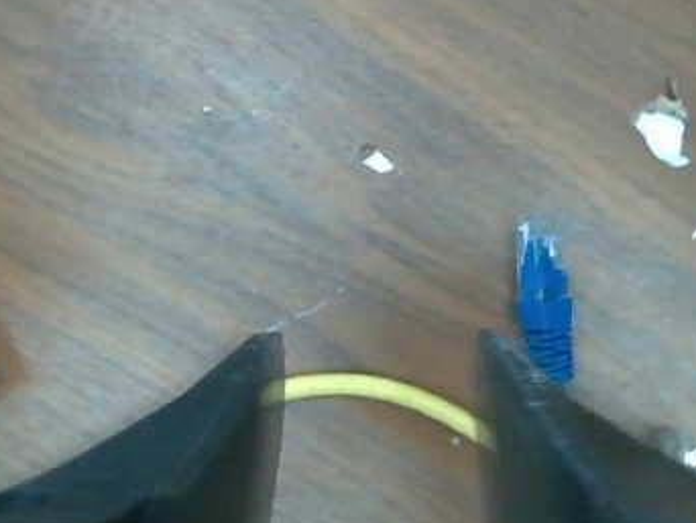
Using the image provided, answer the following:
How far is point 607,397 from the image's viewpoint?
215 mm

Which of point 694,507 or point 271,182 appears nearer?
point 694,507

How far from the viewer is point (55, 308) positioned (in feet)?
0.791

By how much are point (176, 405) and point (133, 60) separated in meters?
0.159

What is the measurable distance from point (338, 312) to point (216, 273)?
37 millimetres

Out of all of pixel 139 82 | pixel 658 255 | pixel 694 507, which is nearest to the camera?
pixel 694 507

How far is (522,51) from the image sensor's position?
0.726 ft

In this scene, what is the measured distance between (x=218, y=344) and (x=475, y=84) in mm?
104

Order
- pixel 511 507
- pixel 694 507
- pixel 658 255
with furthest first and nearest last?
1. pixel 658 255
2. pixel 511 507
3. pixel 694 507

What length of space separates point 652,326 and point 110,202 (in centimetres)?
15.8

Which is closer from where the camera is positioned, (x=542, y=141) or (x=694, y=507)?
(x=694, y=507)

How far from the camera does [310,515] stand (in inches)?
8.93

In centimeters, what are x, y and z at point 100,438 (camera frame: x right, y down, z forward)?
(-7.2, 5.2, 23.8)

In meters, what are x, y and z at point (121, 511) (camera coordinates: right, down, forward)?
(-0.020, 0.022, 0.072)

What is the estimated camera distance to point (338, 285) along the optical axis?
0.228m

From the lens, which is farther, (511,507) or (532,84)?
(532,84)

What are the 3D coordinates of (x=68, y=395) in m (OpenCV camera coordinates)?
(-0.082, 0.040, 0.240)

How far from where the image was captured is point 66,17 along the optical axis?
24.4 cm

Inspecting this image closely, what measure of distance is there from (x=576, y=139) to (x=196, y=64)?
0.112 metres

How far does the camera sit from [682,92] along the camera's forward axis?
0.701 ft

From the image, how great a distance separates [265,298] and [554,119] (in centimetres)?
9.6

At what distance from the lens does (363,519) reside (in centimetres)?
22.4

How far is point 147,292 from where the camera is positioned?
0.777 feet
